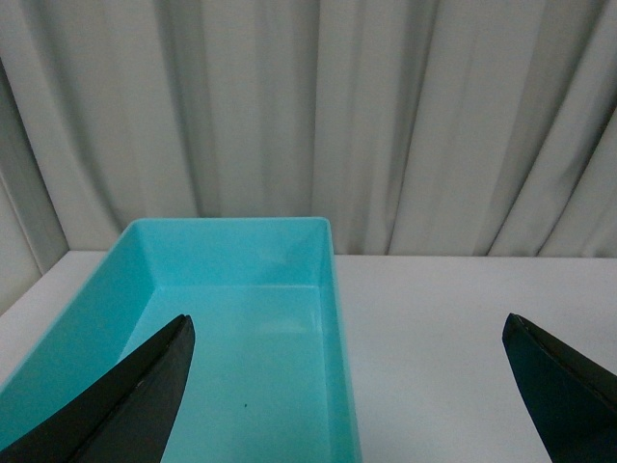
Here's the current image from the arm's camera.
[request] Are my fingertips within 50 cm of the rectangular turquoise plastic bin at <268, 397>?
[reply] yes
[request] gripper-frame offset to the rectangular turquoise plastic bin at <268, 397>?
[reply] left 4.7 cm, down 25.5 cm, forward 17.0 cm
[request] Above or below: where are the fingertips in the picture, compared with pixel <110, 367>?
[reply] above
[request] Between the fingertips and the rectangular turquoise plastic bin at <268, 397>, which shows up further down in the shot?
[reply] the rectangular turquoise plastic bin at <268, 397>
